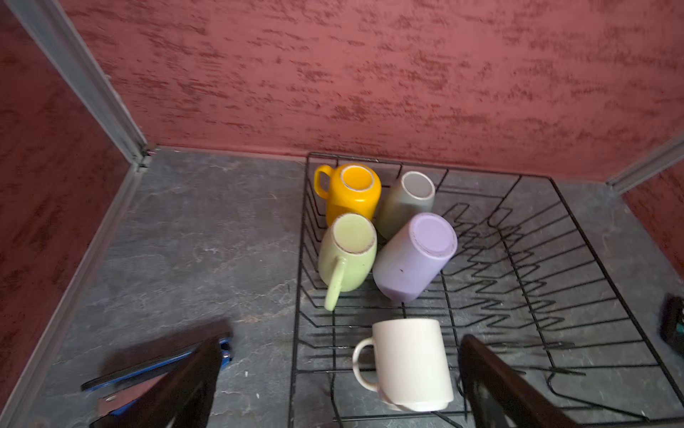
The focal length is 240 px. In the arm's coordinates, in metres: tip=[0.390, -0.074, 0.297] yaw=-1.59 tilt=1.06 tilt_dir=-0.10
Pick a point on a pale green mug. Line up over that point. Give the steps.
Pale green mug: at (347, 251)
Where the gripper would land: (307, 377)
Gap right in the picture ≈ 0.036 m
Gap up in the picture ≈ 0.116 m
Picture right, in the arm's axes = (cos(yaw), sin(yaw)) = (cos(-1.59), sin(-1.59)) = (-0.019, -1.000)
Picture up, in the arm's axes = (-sin(yaw), cos(yaw)) = (1.000, -0.019)
Move = gap right × picture right + gap up × picture up = 0.036 × (-0.019, -1.000) + 0.116 × (1.000, -0.019) = (0.115, -0.038) m
Goal = tip + move = (0.390, -0.074) + (0.115, -0.038) = (0.505, -0.112) m
Length of the move = √(0.115² + (-0.038)²) = 0.121 m
Lined up before the move (within 0.02 m)? 0.121 ≥ 0.02, so no
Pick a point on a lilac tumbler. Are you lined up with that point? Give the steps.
Lilac tumbler: at (416, 253)
Where the gripper would land: (307, 377)
Gap right in the picture ≈ 0.114 m
Gap up in the picture ≈ 0.109 m
Picture right, in the arm's axes = (cos(yaw), sin(yaw)) = (cos(-1.59), sin(-1.59)) = (-0.019, -1.000)
Picture up, in the arm's axes = (-sin(yaw), cos(yaw)) = (1.000, -0.019)
Move = gap right × picture right + gap up × picture up = 0.114 × (-0.019, -1.000) + 0.109 × (1.000, -0.019) = (0.107, -0.116) m
Goal = tip + move = (0.390, -0.074) + (0.107, -0.116) = (0.497, -0.190) m
Length of the move = √(0.107² + (-0.116)²) = 0.158 m
Lined up (within 0.02 m)? 0.158 ≥ 0.02, so no
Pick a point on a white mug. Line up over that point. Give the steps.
White mug: at (412, 366)
Where the gripper would land: (307, 377)
Gap right in the picture ≈ 0.109 m
Gap up in the picture ≈ 0.006 m
Picture right, in the arm's axes = (cos(yaw), sin(yaw)) = (cos(-1.59), sin(-1.59)) = (-0.019, -1.000)
Picture up, in the arm's axes = (-sin(yaw), cos(yaw)) = (1.000, -0.019)
Move = gap right × picture right + gap up × picture up = 0.109 × (-0.019, -1.000) + 0.006 × (1.000, -0.019) = (0.004, -0.109) m
Goal = tip + move = (0.390, -0.074) + (0.004, -0.109) = (0.394, -0.183) m
Length of the move = √(0.004² + (-0.109)²) = 0.109 m
Lined up before the move (within 0.02 m)? 0.109 ≥ 0.02, so no
